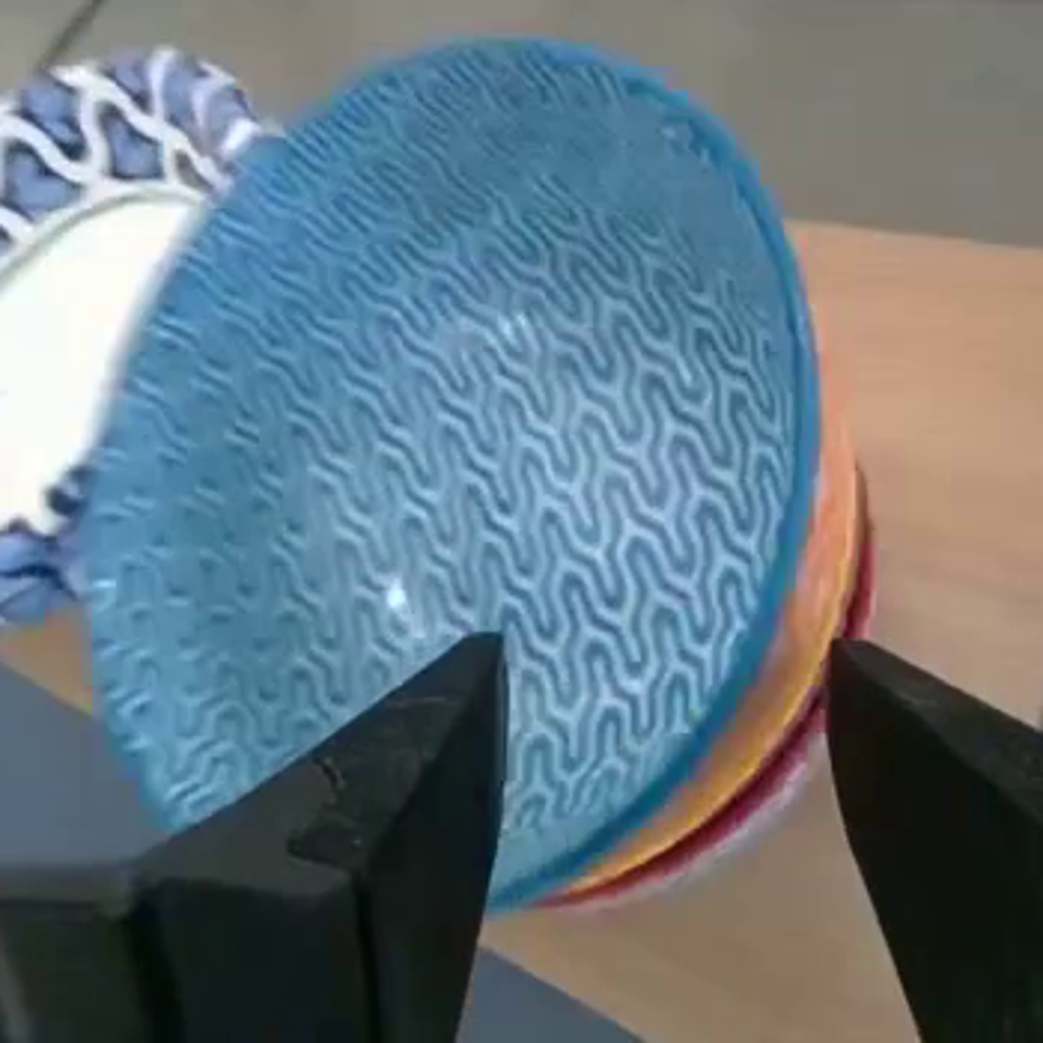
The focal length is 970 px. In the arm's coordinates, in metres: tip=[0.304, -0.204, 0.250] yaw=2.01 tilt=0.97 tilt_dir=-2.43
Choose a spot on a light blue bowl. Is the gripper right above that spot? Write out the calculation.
Light blue bowl: pixel (362, 371)
Going straight down, the gripper lands at: (760, 792)
Error right in the picture ~ -0.061 m
Error up in the picture ~ 0.077 m
Picture right, in the arm's axes = (cos(yaw), sin(yaw)) = (cos(2.01), sin(2.01)) = (-0.425, 0.905)
Picture up, in the arm's axes = (-sin(yaw), cos(yaw)) = (-0.905, -0.425)
Move = error right * picture right + error up * picture up = -0.061 * (-0.425, 0.905) + 0.077 * (-0.905, -0.425) = (-0.044, -0.088) m
New position = tip + move = (0.304, -0.204) + (-0.044, -0.088) = (0.260, -0.292) m
Distance to move = sqrt((-0.044)**2 + (-0.088)**2) = 0.098 m
Lined up (within 0.02 m)? 0.098 >= 0.02, so no
